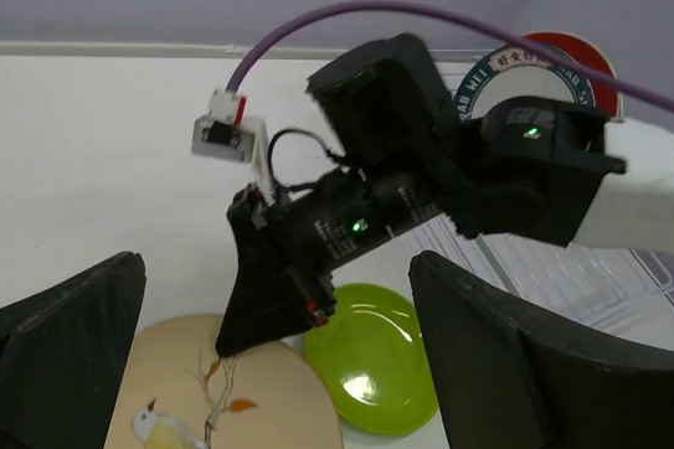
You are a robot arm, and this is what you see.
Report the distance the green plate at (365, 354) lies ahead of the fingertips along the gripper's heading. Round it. 11 cm
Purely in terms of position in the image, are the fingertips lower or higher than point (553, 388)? higher
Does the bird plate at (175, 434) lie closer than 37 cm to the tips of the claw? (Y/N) Y
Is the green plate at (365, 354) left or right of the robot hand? right
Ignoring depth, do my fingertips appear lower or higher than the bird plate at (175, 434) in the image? higher
